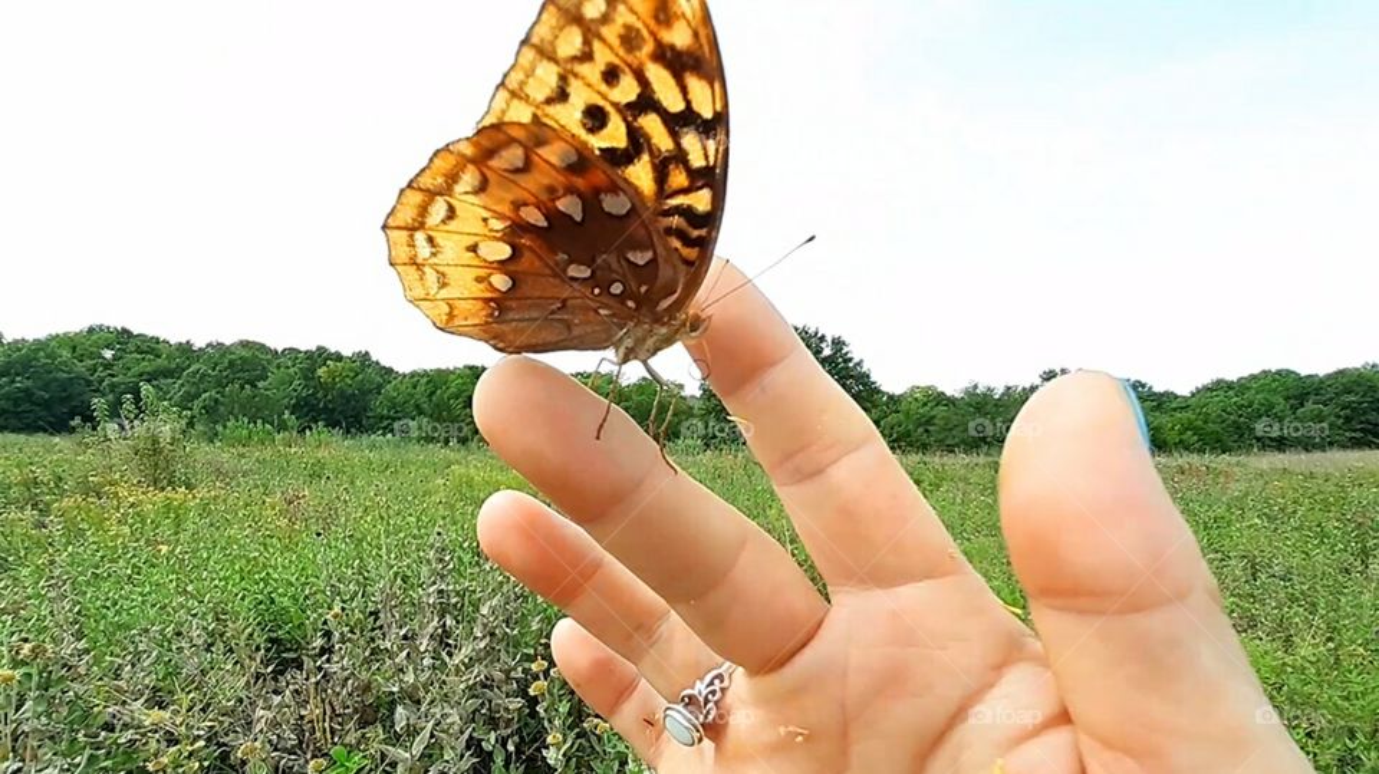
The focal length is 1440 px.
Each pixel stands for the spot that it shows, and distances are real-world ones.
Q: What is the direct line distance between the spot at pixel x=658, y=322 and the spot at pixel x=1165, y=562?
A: Approx. 9.4 cm
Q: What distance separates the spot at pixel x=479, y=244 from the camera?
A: Approx. 24.7 cm
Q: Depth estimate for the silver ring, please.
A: Approx. 28.4 cm
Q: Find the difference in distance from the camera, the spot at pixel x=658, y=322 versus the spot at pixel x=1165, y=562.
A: Approx. 3.6 cm
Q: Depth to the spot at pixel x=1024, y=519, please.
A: Approx. 22.4 cm
